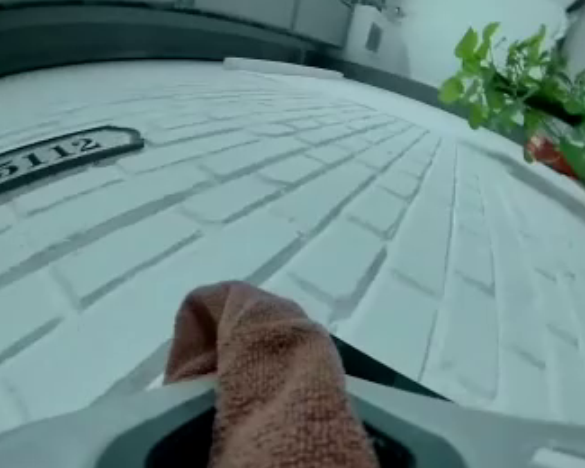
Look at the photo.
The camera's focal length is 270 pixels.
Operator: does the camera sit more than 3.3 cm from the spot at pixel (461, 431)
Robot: yep
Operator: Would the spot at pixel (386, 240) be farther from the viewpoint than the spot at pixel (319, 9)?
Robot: nope
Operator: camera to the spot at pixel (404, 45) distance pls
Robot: 342.9 cm
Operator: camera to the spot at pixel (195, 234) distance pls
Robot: 22.3 cm
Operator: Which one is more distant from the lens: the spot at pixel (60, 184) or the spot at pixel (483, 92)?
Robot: the spot at pixel (483, 92)
